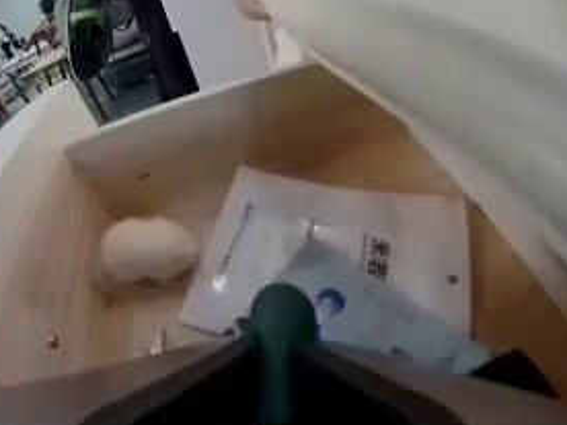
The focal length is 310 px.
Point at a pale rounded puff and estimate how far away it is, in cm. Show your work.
Location: (146, 247)
Opposite edges: (148, 218), (148, 282)
Apparent size = 282 - 218 = 64 px
True size: about 3.8 cm
Depth = focal length * true size / apparent size = 310 * 3.8 / 64 = 18.4 cm
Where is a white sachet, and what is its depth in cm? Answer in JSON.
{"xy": [339, 226], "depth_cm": 17.9}
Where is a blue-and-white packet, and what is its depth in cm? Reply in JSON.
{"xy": [395, 321], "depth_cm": 13.6}
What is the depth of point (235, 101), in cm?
19.1
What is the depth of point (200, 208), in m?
0.213
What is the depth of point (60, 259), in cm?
15.3
